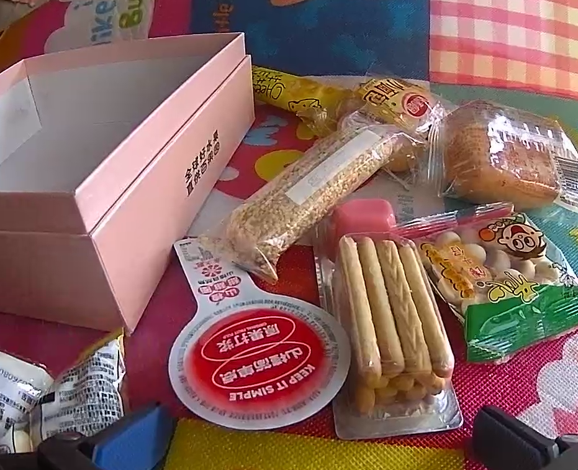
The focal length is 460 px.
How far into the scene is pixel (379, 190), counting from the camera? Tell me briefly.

Seen from the camera, pixel (379, 190) lies at a depth of 24.8 cm.

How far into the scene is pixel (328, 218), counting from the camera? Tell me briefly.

Seen from the camera, pixel (328, 218) lies at a depth of 20.9 cm.

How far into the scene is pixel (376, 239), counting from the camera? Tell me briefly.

Seen from the camera, pixel (376, 239) lies at a depth of 18.9 cm.

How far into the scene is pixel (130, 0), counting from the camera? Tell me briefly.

Seen from the camera, pixel (130, 0) lies at a depth of 38.3 cm.

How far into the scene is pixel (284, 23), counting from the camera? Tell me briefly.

Seen from the camera, pixel (284, 23) lies at a depth of 35.7 cm.

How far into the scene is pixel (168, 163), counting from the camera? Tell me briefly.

Seen from the camera, pixel (168, 163) lies at a depth of 19.5 cm.

